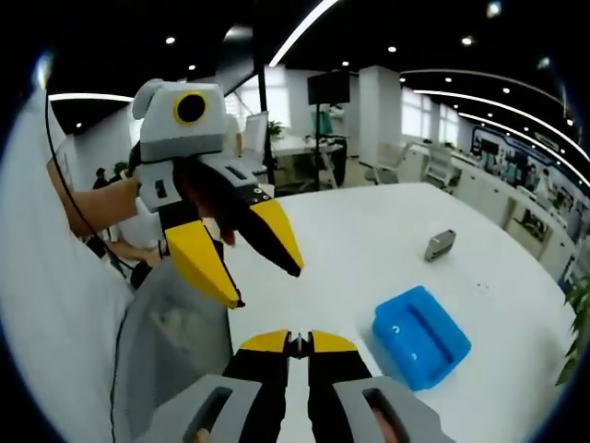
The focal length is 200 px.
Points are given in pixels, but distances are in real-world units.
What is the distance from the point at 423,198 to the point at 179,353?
1024 mm

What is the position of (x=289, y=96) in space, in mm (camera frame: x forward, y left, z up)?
(3625, 166, 3184)

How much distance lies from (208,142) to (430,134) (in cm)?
658.4

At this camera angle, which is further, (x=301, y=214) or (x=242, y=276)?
(x=301, y=214)

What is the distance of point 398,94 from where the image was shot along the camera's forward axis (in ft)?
9.976

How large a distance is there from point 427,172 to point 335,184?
61.89 inches

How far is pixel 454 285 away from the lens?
0.355 meters

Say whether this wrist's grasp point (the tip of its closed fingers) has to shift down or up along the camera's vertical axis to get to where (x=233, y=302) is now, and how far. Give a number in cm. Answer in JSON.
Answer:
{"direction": "up", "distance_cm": 3.1}

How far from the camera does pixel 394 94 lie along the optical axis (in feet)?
9.907

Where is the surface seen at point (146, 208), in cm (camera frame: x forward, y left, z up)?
(9.1, 9.1, 1.7)

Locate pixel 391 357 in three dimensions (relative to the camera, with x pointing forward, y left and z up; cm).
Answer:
(25.2, -15.6, -20.1)

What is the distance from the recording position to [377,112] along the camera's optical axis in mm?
3195

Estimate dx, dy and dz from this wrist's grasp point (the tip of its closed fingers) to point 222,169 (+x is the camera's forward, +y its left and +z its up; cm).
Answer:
(0.8, 6.0, 11.2)

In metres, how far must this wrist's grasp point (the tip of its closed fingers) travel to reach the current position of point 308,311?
0.237

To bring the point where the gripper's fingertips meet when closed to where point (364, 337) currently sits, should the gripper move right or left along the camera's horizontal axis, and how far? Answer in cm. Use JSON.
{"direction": "right", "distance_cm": 11.3}

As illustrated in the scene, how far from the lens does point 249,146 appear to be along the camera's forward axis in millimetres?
828

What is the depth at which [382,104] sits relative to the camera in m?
3.111

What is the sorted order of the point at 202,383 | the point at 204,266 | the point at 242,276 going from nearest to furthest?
1. the point at 202,383
2. the point at 204,266
3. the point at 242,276

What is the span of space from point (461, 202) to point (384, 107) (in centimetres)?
362.0

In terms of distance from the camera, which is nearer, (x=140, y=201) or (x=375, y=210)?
(x=140, y=201)

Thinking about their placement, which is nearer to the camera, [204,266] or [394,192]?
[204,266]

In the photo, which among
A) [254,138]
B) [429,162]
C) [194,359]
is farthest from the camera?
[429,162]

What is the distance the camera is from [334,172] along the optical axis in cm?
243.9

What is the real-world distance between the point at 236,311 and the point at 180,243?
1.004 ft

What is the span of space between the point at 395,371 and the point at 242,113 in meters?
4.593

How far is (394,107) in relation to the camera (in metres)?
3.212

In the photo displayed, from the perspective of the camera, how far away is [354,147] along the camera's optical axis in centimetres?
444.1
